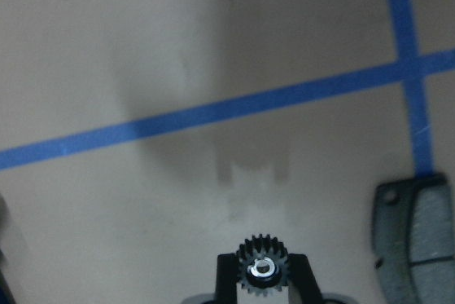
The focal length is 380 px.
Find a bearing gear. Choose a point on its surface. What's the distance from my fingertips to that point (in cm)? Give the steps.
Where the fingertips would meet: pixel (261, 278), depth ≈ 16.0 cm
Bearing gear: pixel (264, 255), depth ≈ 14.5 cm
Ahead = object depth − fingertip depth = 14.5 − 16.0 = -1.5 cm
Right of the fingertips ≈ 0.0 cm
Down from the fingertips ≈ -1.4 cm
Straight-line distance = √(ahead² + right² + down²) = √((-1.5)² + 0.0² + (-1.4)²) = 2.1 cm
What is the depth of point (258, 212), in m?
0.196
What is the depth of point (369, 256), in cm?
20.5
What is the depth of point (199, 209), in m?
0.196
